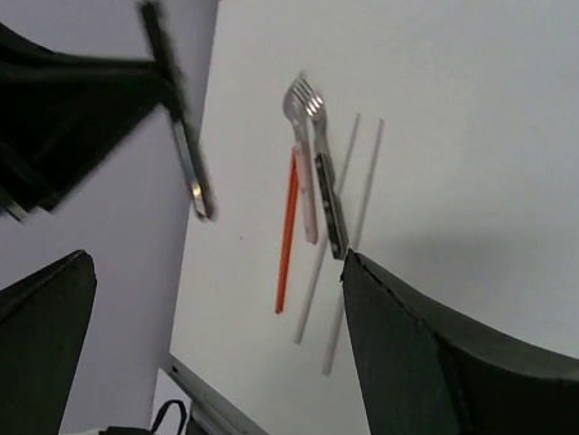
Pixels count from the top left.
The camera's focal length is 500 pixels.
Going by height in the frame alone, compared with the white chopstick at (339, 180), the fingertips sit lower.
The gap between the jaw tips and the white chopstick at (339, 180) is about 351 mm.
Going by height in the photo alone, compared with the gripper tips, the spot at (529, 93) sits higher.
